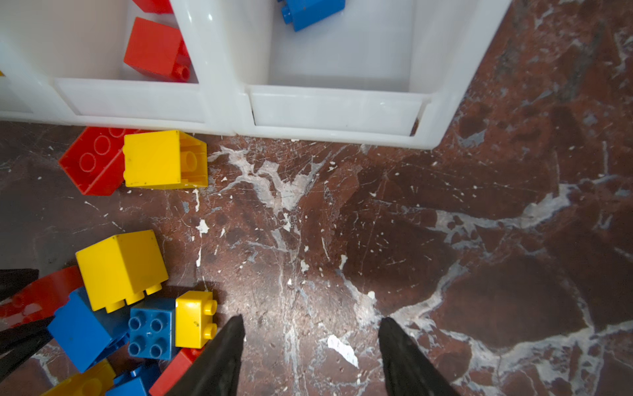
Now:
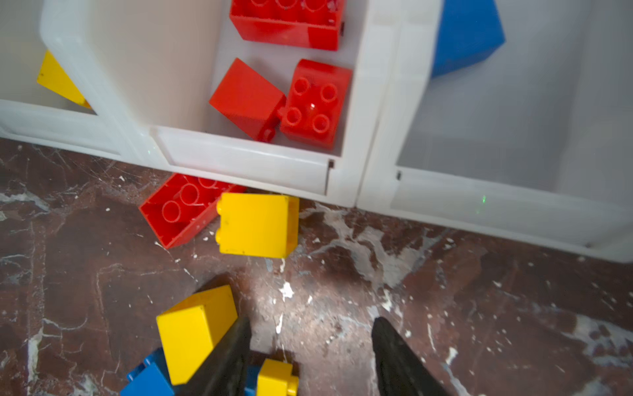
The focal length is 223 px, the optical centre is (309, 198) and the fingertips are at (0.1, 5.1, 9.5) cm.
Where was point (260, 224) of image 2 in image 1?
[157, 156]
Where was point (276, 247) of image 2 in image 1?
[173, 175]
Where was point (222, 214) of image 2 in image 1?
[125, 153]
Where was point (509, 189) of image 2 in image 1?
[337, 92]
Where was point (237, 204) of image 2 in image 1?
[136, 142]
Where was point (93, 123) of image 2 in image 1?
[3, 85]
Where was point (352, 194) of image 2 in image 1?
[224, 117]
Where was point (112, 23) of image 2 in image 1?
out of view
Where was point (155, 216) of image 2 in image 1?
[74, 168]
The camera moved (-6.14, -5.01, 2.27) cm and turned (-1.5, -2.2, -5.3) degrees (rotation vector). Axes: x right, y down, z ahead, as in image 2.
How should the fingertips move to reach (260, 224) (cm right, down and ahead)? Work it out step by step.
Same point in image 1: (157, 156)
Lens distortion: small
Without the rotation = (157, 156) rotated by (1.5, 2.2, 5.3) degrees = (173, 138)
Parallax in x = 173 - 260 = -87 px
Pixels from centre = 173 - 309 = -136 px
Depth = (focal length × move right - pixels from centre × move ahead) / parallax = (223 × (-6.14) - (-136) × 2.27) / (-87) = (-1369.22 - (-308.72)) / (-87) = -1060.5 / (-87) = 12.2 cm
Right of the camera = (x - centre x) × depth / focal length = (260 - 309) × 12.2 / 223 = -2.7 cm
Down from the camera = (y - centre y) × depth / focal length = (224 - 198) × 12.2 / 223 = 1.4 cm
Offset = (right, down, depth) - fingertips = (-2.7, 1.4, 12.2) - (0.1, 5.1, 9.5) = (-2.8, -3.7, 2.7) cm
Between the fingers? no
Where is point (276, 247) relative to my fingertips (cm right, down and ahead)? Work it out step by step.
Same point in image 1: (173, 175)
Lens distortion: small
Without the rotation = (173, 175) rotated by (1.5, 2.2, 5.3) degrees = (187, 158)
Parallax in x = 187 - 276 = -89 px
Pixels from centre = 187 - 309 = -122 px
Depth = (focal length × move right - pixels from centre × move ahead) / parallax = (223 × (-6.14) - (-122) × 2.27) / (-89) = (-1369.22 - (-276.94)) / (-89) = -1092.28 / (-89) = 12.3 cm
Right of the camera ≈ -1.8 cm
Down from the camera ≈ 2.5 cm
Offset = (right, down, depth) - fingertips = (-1.8, 2.5, 12.3) - (0.1, 5.1, 9.5) = (-1.9, -2.6, 2.8) cm
Between the fingers? no
